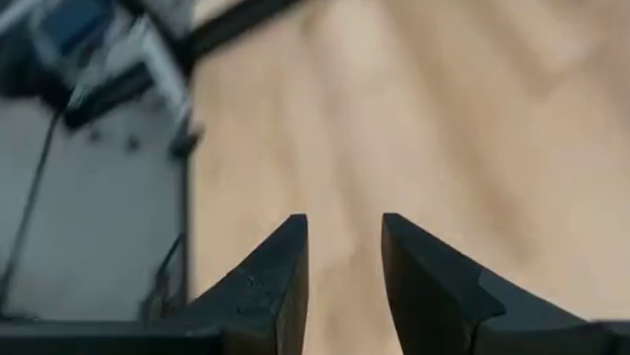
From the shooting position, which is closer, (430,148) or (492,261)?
(492,261)

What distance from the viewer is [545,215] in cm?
35.6

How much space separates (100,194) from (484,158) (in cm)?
206.0

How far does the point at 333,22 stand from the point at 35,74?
1.592 feet

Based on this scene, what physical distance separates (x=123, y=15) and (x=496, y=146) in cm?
52.5

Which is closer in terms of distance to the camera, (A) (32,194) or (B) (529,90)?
(B) (529,90)

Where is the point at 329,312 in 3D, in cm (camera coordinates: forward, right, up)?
(40.0, 1.3, -12.2)

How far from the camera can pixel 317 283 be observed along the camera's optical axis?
0.420m

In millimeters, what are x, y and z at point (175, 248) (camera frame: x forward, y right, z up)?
(525, -167, -85)

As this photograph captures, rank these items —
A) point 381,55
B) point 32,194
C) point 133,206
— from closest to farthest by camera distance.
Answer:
point 381,55 < point 133,206 < point 32,194

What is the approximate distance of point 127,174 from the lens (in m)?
2.064

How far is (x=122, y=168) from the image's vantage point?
211.1cm

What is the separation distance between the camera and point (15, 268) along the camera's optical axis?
2.095m

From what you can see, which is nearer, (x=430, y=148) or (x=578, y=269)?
(x=578, y=269)

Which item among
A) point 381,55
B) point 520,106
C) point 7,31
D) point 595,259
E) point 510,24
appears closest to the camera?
point 595,259

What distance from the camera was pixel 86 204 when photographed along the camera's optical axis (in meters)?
2.098

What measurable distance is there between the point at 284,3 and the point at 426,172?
1.259 ft

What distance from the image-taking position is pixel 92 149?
231.1 centimetres

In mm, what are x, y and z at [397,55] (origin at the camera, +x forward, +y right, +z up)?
(510, 98, 145)

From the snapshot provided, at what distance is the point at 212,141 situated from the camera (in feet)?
1.943

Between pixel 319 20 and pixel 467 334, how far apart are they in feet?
1.964

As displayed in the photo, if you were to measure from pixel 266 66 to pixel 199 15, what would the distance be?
0.787 feet

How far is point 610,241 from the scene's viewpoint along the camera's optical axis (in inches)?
12.85
